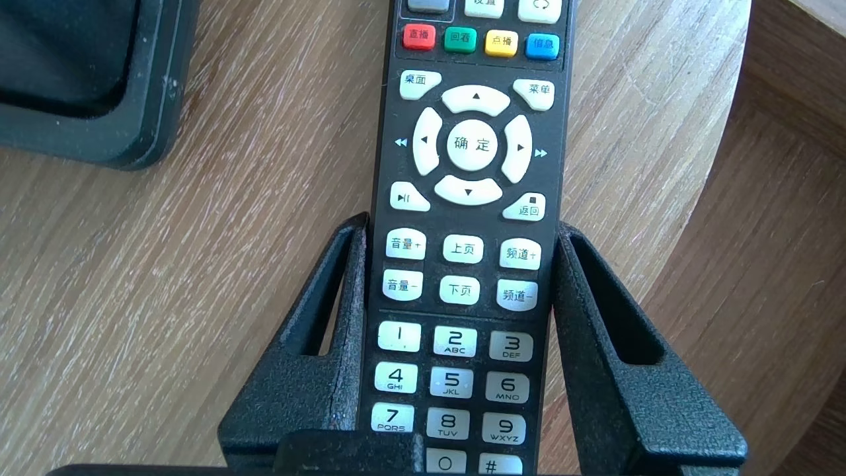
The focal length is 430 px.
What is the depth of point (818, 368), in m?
0.232
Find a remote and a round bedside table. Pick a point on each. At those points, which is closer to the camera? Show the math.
Remote: pixel (466, 198), depth: about 9.8 cm
Round bedside table: pixel (199, 278), depth: about 14.3 cm
Comparison: 9.8 < 14.3
Closer: remote
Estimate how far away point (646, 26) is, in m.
0.133
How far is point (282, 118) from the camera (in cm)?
14.1
